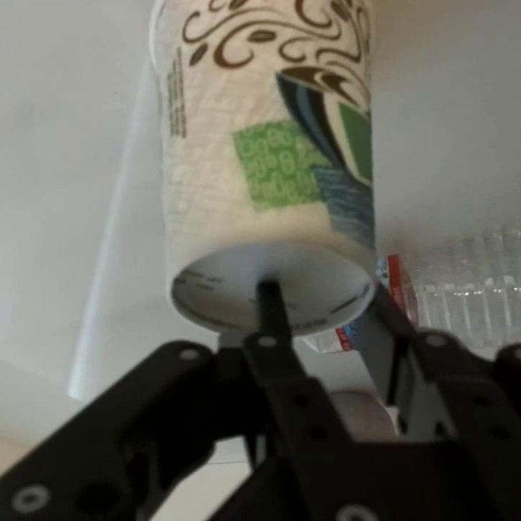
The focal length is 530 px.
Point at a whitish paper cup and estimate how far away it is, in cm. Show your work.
Position in the image: (262, 62)
Opposite edges: (163, 168), (372, 165)
Size in pixels = √((372 − 163)² + (168 − 165)²) = 209 px
Real size ≈ 6.0 cm
Depth = focal length × real size ÷ size in pixels = 530 × 6.0 ÷ 209 = 15.2 cm
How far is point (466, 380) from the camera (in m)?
0.104
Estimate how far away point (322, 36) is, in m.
0.153
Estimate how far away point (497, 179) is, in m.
0.270
